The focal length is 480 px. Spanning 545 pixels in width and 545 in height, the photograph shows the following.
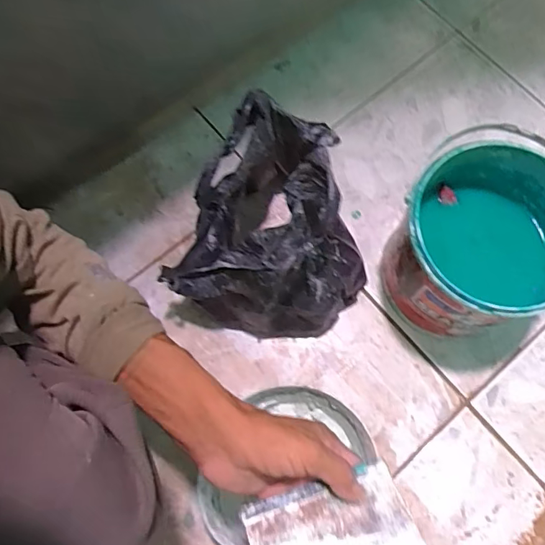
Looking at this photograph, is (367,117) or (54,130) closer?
(54,130)

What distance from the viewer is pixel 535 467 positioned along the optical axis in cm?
56.9

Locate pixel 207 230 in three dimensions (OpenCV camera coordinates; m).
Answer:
(-0.071, -0.046, 0.535)

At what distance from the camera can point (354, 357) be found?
0.617m

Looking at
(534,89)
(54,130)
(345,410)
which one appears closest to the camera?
(345,410)

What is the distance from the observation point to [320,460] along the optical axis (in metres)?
0.341

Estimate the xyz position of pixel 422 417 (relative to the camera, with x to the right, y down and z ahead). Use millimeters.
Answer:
(185, 180, 591)

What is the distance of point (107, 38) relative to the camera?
0.589 meters

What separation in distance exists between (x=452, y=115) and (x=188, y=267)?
466 mm

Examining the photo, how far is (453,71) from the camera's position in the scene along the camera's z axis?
73.7 cm

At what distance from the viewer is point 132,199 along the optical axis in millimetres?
696

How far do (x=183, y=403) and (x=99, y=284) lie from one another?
11.4 cm

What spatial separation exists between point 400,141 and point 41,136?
478 mm

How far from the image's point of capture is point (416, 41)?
0.740 m

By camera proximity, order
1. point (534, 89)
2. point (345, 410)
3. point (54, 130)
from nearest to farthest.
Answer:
point (345, 410) < point (54, 130) < point (534, 89)

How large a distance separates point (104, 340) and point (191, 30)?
52.1 cm

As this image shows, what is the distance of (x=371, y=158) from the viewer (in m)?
0.699

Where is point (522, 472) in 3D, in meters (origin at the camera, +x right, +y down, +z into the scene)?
(0.300, 0.240, 0.569)

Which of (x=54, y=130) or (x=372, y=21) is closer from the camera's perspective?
(x=54, y=130)

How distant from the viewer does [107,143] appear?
26.35 inches

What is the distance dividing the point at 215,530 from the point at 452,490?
27.9cm

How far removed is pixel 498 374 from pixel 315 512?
355mm
